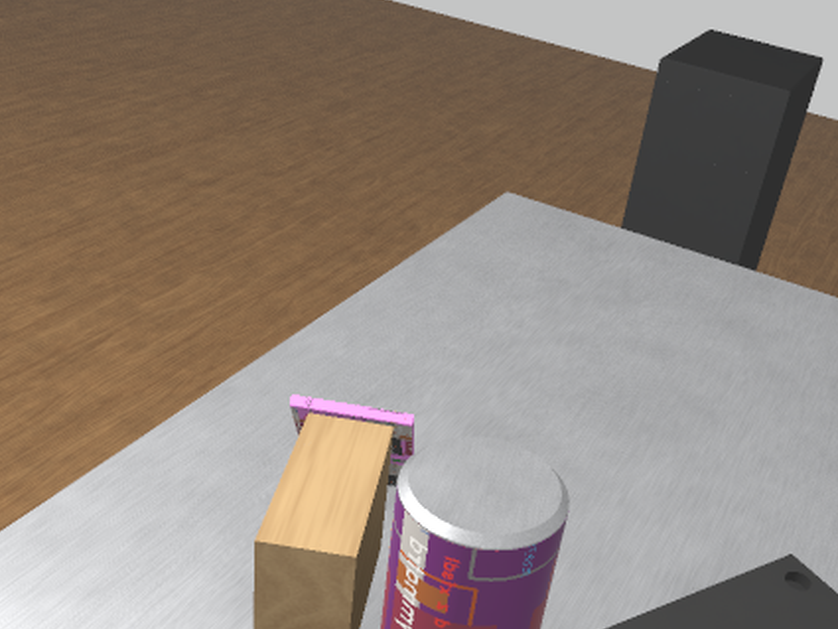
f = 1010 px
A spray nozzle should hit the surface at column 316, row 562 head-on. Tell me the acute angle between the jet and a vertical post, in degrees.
About 90 degrees
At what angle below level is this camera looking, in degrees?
About 29 degrees
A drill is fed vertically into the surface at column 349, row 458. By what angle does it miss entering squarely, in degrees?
About 0 degrees
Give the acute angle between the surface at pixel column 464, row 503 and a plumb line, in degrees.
About 90 degrees
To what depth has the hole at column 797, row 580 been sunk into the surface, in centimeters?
About 0.7 cm
